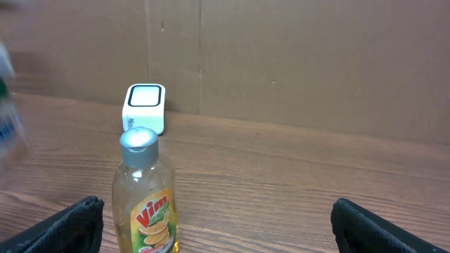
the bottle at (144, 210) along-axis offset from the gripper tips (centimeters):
8.3
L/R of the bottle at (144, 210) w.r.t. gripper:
left
